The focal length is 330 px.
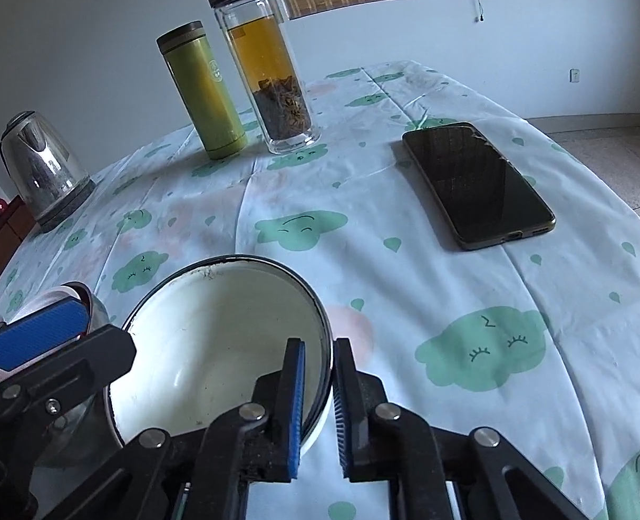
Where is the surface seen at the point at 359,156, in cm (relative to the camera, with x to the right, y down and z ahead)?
(3.8, -9.9, 29.8)

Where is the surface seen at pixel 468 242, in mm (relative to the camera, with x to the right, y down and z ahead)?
(91, -11, 184)

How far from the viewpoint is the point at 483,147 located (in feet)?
0.810

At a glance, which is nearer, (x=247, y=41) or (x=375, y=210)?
(x=375, y=210)

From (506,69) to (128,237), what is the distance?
2058 mm

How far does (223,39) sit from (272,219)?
5.266 ft

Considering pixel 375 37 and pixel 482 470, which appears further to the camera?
pixel 375 37

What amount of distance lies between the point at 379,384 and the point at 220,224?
220mm

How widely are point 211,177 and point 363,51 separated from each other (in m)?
1.510

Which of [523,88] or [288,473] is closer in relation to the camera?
[288,473]

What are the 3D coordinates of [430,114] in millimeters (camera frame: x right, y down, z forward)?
(127, -166, 329)

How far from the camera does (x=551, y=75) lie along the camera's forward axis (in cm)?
141.3

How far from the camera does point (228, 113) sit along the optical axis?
37.6 cm

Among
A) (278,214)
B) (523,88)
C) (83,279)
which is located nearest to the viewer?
(278,214)

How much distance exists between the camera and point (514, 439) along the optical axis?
0.344 ft

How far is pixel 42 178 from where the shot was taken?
1.469ft

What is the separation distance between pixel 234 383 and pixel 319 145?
271 millimetres

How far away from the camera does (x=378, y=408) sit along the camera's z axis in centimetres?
8.0

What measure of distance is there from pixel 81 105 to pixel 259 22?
6.421ft

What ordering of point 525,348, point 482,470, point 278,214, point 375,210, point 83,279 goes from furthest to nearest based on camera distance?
point 83,279
point 278,214
point 375,210
point 525,348
point 482,470

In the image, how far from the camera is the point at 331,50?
1.441 metres

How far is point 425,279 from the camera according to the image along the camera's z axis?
0.589ft

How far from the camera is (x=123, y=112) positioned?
4.967 feet
